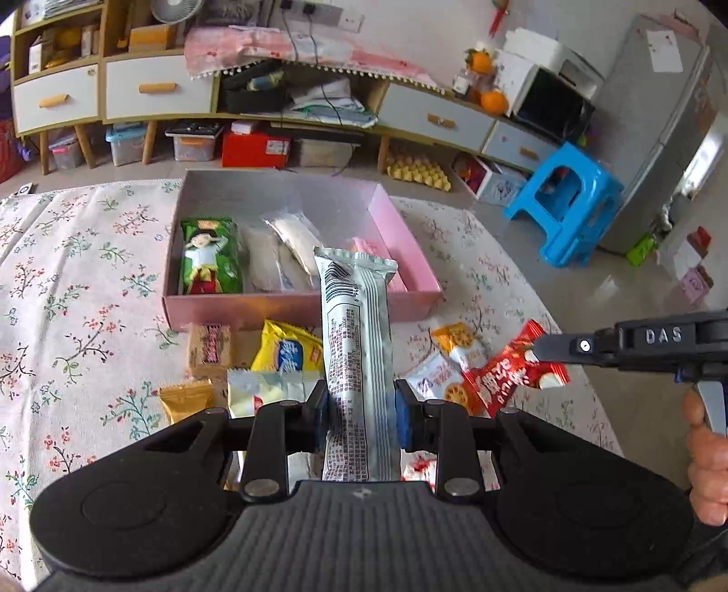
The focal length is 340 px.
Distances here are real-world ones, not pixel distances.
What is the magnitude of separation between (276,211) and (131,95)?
825mm

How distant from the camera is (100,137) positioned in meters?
0.78

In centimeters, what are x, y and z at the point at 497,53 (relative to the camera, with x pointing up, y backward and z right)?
(104.4, -100.7, 55.6)

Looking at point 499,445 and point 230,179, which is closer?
point 499,445

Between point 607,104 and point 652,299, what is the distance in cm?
118.2

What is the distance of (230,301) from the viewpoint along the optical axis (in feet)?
0.79

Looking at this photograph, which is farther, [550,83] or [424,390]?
[550,83]

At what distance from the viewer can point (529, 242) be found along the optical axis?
4.150 feet

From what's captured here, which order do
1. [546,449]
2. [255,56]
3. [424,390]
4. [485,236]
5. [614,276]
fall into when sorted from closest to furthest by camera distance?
[546,449] → [424,390] → [485,236] → [255,56] → [614,276]

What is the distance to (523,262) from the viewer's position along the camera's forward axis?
1.14 metres

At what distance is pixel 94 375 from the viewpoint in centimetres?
19.9

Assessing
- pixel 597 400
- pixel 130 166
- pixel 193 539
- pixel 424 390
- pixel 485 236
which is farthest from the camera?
pixel 130 166

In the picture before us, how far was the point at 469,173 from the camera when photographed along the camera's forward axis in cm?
137.5

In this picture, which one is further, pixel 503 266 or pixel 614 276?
pixel 614 276

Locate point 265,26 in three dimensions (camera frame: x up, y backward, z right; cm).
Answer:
(96.3, -81.7, -32.6)

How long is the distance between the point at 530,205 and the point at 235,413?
139.8cm

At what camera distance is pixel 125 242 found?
0.940 ft

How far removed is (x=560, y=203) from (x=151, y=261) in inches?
66.65

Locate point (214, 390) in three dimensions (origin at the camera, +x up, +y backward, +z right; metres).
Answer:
(-0.059, -0.229, -0.107)

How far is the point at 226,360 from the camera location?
0.23m

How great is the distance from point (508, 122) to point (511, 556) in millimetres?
1419

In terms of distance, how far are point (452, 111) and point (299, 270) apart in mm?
1044

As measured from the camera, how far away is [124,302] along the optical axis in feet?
0.81
